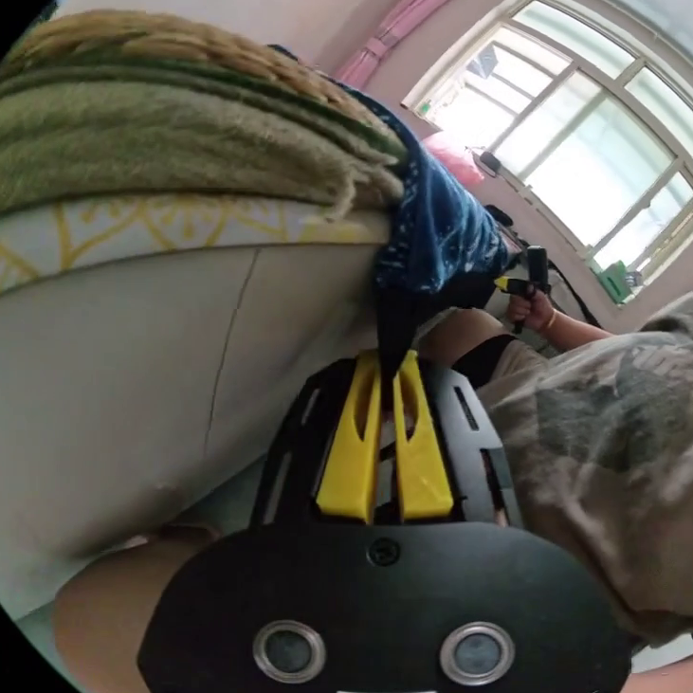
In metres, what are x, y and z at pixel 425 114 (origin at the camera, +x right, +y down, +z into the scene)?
(0.449, -1.546, 1.322)

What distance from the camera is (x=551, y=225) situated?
1.173 m

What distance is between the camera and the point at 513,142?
115.3cm

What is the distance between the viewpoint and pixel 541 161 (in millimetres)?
1101

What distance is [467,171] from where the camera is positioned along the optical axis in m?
0.979

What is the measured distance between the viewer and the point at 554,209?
1.173 m

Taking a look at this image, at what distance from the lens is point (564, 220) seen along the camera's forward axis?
45.38 inches

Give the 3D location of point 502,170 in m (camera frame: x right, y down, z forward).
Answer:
(0.903, -1.089, 1.227)

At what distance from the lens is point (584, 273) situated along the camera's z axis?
3.467 feet

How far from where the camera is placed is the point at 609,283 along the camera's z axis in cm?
97.6

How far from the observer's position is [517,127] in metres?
1.094
